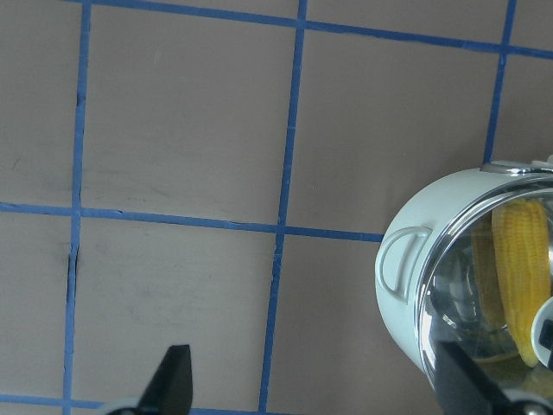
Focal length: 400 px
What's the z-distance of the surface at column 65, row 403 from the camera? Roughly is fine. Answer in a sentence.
Judging by eye, the surface at column 65, row 403 is 49 centimeters from the camera.
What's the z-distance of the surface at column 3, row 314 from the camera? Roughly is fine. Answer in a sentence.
Judging by eye, the surface at column 3, row 314 is 48 centimeters from the camera.
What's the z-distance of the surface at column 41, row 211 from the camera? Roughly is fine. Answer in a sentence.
Judging by eye, the surface at column 41, row 211 is 46 centimeters from the camera.
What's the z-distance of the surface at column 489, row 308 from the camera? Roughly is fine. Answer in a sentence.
Judging by eye, the surface at column 489, row 308 is 45 centimeters from the camera.
